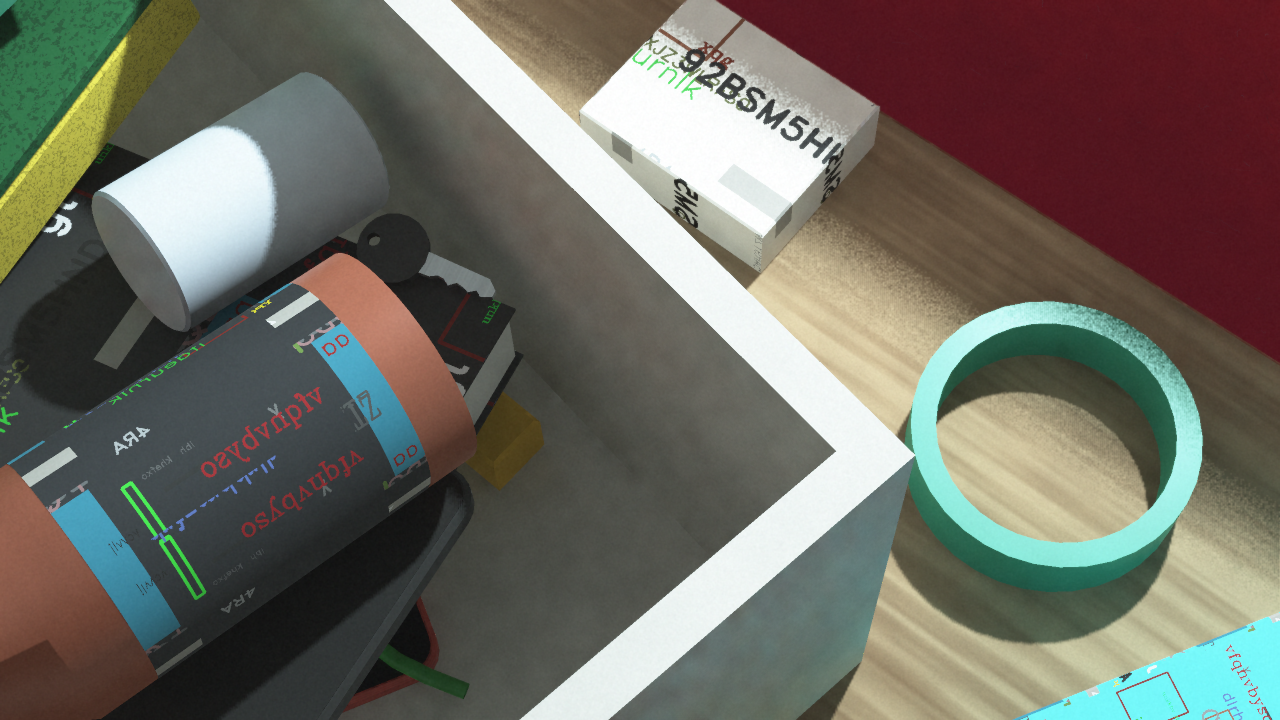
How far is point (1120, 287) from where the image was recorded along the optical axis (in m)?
0.66

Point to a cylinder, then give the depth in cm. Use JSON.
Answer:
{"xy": [241, 200], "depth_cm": 53.9}

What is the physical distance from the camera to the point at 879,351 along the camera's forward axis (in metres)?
0.65

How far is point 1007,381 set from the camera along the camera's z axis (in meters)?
0.65

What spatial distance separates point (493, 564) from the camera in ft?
2.04

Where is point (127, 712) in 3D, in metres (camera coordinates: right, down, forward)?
(-0.132, 0.091, 0.497)

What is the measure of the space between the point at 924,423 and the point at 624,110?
0.499 ft

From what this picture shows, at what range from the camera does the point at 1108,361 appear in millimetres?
638

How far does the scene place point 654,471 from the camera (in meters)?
0.61

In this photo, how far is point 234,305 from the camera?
0.57 meters

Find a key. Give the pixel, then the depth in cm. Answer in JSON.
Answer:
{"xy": [412, 256], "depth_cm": 56.6}

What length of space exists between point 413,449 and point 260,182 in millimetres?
107

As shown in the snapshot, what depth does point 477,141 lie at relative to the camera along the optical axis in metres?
0.53

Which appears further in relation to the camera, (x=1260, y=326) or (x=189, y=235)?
(x=1260, y=326)

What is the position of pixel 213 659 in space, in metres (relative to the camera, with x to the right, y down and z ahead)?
(-0.111, 0.078, 0.502)

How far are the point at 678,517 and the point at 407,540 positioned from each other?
13.0cm

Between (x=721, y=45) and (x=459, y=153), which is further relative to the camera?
(x=721, y=45)

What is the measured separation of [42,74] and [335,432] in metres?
0.17

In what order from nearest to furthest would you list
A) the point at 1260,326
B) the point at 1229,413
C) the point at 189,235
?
the point at 189,235, the point at 1229,413, the point at 1260,326
